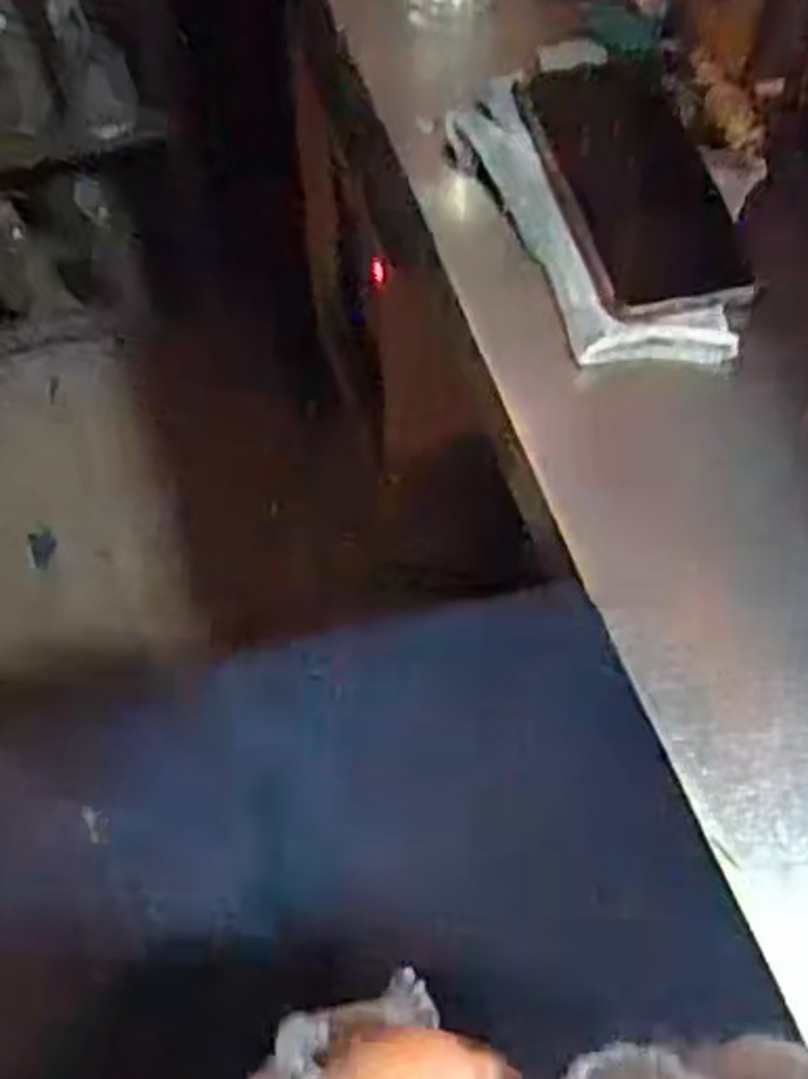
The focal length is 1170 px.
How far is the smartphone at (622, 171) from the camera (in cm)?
60.9
